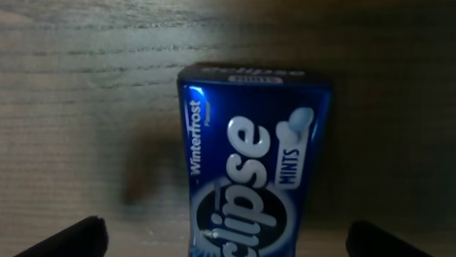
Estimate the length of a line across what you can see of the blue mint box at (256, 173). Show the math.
Physical span ≈ 3.3 cm
Opposite edges: (188, 173), (310, 173)
Span in pixels = 310 − 188 = 122 px
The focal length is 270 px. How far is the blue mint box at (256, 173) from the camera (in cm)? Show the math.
Depth = focal length × physical span ÷ span in pixels = 270 × 3.3 ÷ 122 = 7.3 cm
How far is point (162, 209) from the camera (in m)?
0.105
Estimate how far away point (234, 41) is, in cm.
8.0
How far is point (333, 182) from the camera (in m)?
0.097
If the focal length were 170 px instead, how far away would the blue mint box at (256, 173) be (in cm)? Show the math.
Depth = focal length × physical span ÷ span in pixels = 170 × 3.3 ÷ 122 = 4.6 cm
